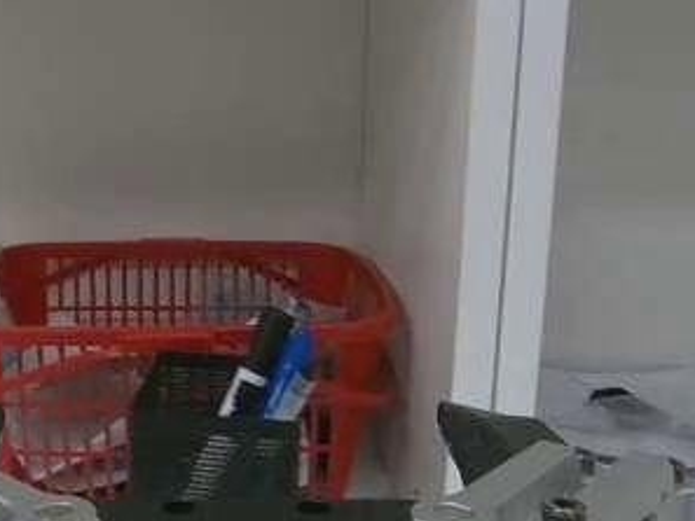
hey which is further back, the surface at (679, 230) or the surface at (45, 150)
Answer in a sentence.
Measured from the camera, the farther of the surface at (679, 230) and the surface at (45, 150) is the surface at (679, 230).

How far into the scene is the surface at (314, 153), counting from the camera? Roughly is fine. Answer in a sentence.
The camera is separated from the surface at (314, 153) by 64 cm.

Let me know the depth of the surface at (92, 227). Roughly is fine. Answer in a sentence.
The camera's distance to the surface at (92, 227) comes out to 62 cm.

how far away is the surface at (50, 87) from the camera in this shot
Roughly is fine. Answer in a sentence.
The camera's distance to the surface at (50, 87) comes out to 59 cm.

